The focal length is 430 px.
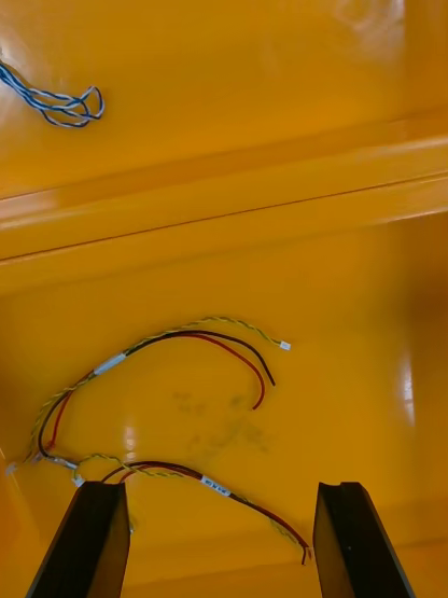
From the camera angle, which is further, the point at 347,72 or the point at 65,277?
the point at 347,72

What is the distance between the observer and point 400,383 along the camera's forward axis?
0.271 m

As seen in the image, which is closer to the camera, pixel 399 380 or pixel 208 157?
pixel 208 157

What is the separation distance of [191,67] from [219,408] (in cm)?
19.6

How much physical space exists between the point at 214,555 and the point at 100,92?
322 millimetres

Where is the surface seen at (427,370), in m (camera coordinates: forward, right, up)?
(0.268, 0.128, -0.045)

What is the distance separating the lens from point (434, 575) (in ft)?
1.005

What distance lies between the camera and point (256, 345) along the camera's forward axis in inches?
10.13

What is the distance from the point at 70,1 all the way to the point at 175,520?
0.321 metres

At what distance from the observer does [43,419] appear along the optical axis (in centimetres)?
27.3

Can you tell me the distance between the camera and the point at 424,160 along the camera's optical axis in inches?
6.25

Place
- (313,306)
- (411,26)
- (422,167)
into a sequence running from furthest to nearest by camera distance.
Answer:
(313,306) > (411,26) > (422,167)

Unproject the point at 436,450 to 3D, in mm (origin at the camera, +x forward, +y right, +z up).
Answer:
(291, 146, -104)

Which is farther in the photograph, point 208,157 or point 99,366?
point 99,366

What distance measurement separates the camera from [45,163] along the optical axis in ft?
0.708

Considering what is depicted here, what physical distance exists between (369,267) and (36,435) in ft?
0.771

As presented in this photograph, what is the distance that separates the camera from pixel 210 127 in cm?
21.1

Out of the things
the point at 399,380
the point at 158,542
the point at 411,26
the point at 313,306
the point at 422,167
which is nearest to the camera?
the point at 422,167

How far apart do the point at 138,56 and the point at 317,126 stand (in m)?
0.094

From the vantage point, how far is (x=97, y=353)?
0.843 feet

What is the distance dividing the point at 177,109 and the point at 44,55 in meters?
0.066

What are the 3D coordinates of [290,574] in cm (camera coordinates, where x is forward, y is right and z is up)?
(32.3, 5.0, -20.8)

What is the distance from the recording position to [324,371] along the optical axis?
0.266m
